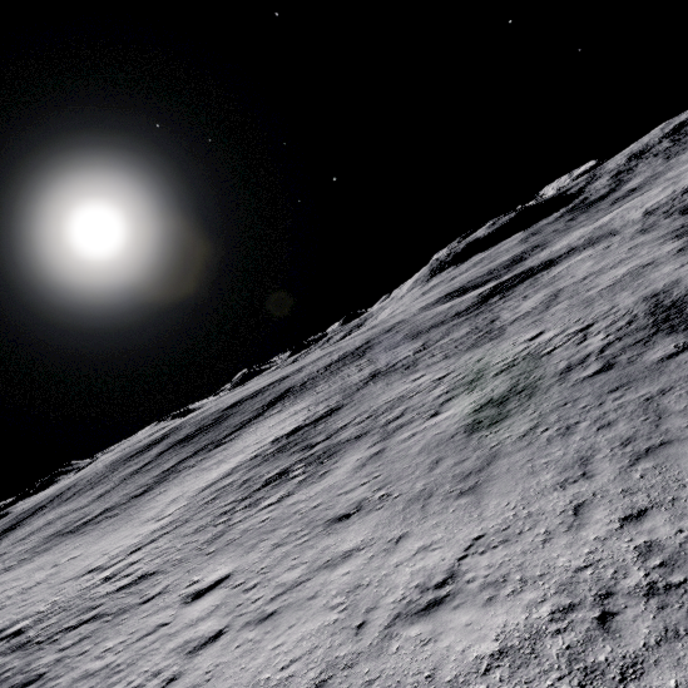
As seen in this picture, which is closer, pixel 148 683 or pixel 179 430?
pixel 148 683

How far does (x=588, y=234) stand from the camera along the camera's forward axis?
51.2m

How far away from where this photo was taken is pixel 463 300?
51.8 m

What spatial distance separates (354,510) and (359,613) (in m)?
5.07

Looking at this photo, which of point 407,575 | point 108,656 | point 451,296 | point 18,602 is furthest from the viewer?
point 451,296

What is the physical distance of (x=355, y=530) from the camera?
39.2 feet

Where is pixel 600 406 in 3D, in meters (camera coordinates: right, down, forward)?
(7.46, 1.81, 12.14)

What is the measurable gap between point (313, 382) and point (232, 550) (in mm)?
35046

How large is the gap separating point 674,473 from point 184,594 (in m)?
13.5

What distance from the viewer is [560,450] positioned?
10.9m

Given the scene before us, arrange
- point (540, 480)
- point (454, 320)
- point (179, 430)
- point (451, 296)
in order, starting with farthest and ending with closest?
1. point (451, 296)
2. point (179, 430)
3. point (454, 320)
4. point (540, 480)

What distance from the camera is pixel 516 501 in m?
9.62

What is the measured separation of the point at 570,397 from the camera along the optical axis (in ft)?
44.8

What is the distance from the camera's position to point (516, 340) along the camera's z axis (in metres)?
24.0

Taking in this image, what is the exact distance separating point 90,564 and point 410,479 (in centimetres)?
2079

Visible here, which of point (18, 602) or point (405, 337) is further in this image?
point (405, 337)

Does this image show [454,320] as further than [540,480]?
Yes

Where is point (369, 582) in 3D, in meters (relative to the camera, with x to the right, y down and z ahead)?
(0.52, 5.21, 9.13)

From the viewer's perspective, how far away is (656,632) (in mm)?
5370

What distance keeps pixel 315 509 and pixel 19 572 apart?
29.9m

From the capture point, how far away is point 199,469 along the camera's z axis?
36.1m

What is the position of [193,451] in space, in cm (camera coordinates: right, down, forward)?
(-1760, 1247, 4662)

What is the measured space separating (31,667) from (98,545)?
15938 mm
